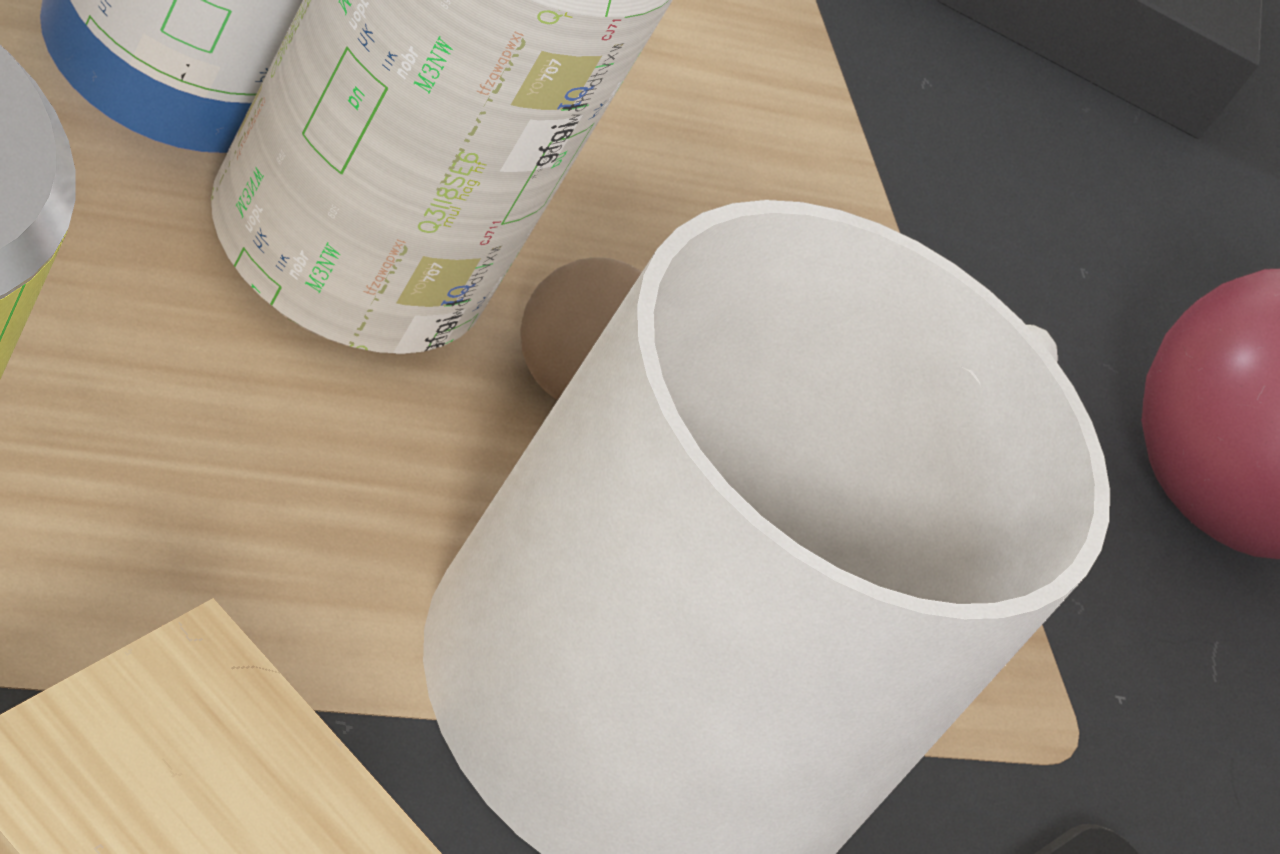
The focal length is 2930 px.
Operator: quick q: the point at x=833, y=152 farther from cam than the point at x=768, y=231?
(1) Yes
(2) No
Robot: 1
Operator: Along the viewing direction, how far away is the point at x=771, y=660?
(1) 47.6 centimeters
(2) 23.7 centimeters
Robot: 1
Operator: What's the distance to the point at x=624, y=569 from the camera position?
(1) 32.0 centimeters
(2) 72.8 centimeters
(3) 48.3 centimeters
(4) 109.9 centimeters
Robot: 3
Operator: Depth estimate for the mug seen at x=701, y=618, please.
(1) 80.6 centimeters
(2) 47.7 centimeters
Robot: 2
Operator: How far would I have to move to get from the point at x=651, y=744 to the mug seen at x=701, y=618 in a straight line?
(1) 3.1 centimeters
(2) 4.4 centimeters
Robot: 1
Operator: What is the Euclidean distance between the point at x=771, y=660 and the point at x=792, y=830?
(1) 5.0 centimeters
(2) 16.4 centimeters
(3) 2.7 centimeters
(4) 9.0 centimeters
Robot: 1
